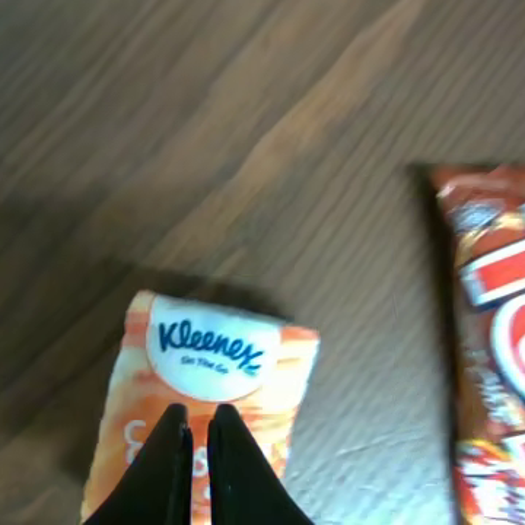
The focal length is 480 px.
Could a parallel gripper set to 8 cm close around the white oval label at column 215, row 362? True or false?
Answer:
True
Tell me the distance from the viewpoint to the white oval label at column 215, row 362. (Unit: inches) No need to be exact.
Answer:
5 in
